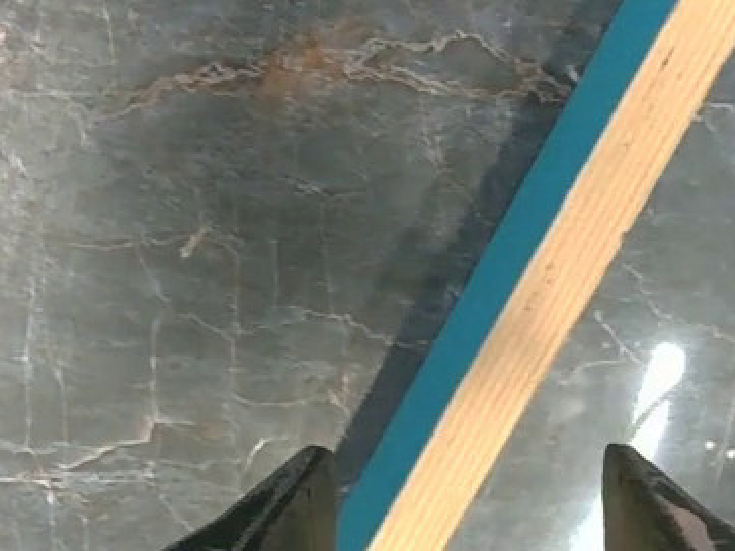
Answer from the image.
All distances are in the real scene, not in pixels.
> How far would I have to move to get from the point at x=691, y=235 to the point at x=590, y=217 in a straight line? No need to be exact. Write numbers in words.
forty-one millimetres
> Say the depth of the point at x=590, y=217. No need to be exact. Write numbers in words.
one hundred fifty-eight millimetres
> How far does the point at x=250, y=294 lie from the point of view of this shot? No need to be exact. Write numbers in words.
one hundred seventy millimetres
